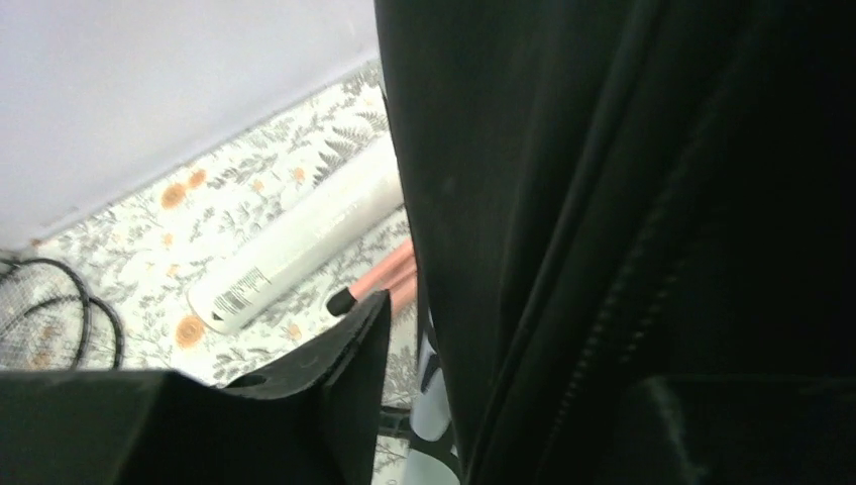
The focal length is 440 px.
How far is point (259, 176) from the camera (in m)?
0.547
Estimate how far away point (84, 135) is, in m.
0.534
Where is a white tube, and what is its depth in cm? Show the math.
Location: (354, 197)
Edges: (284, 214), (322, 264)
Size in the image = sqrt((322 - 284)^2 + (264 - 214)^2) = 63 px
Actual size ≈ 6.2 cm
Depth = focal length * actual size / size in the image = 440 * 6.2 / 63 = 43.3 cm
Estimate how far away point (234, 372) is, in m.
0.451
